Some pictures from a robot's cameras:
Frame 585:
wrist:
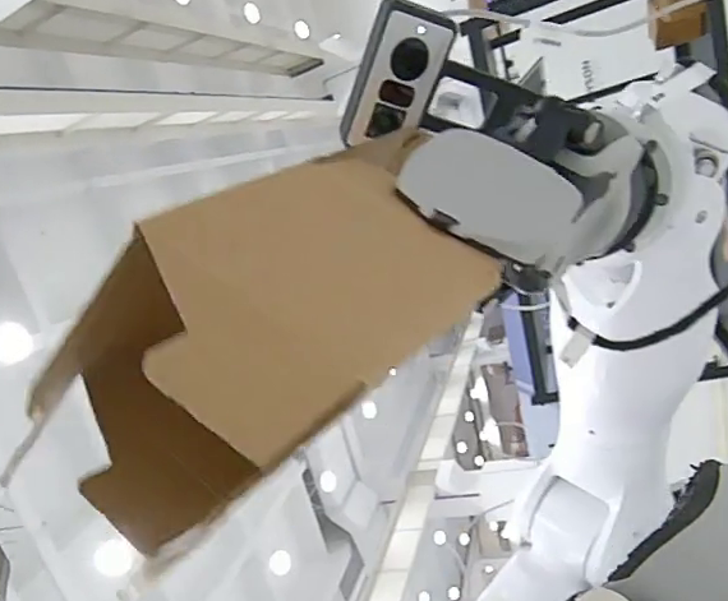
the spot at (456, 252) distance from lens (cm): 20.7
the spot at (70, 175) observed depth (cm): 406.3
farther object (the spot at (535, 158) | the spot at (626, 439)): spot at (626, 439)
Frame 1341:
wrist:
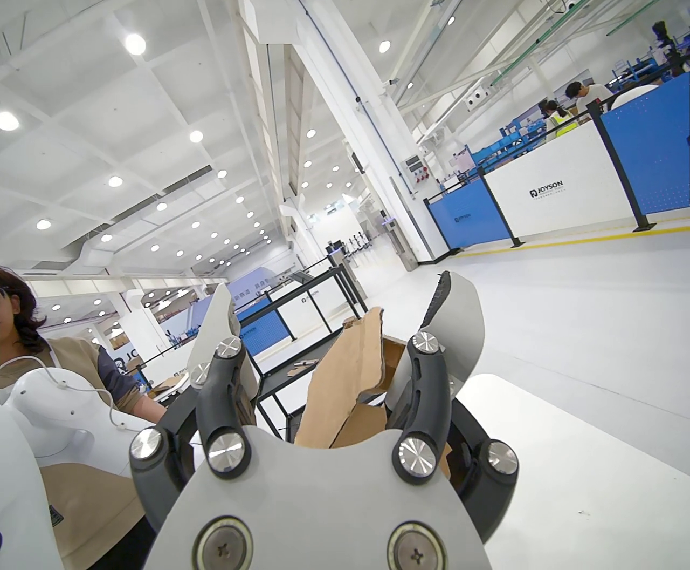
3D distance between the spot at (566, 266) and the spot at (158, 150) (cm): 520.6
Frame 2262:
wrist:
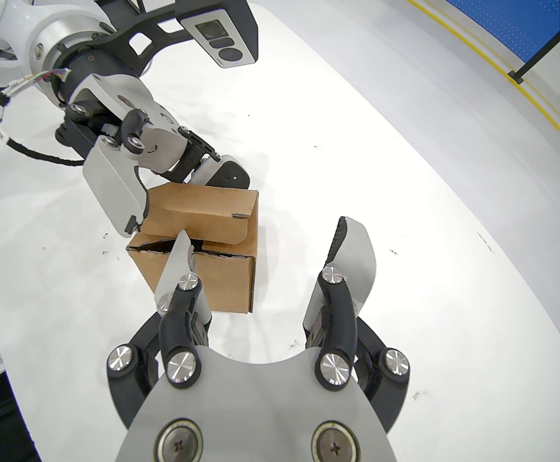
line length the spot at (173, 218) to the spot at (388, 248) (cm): 25.3
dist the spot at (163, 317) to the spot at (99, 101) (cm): 13.5
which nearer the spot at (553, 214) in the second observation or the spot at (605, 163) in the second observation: spot at (605, 163) in the second observation
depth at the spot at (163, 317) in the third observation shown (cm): 7.5
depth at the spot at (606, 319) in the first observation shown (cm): 40.1
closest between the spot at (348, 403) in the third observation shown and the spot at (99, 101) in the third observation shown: spot at (348, 403) in the third observation shown
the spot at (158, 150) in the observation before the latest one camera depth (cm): 371.8
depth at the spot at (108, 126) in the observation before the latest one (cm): 299.1
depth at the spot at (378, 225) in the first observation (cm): 20.9
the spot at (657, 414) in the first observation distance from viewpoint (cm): 45.0
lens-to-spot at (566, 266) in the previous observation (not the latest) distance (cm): 218.7
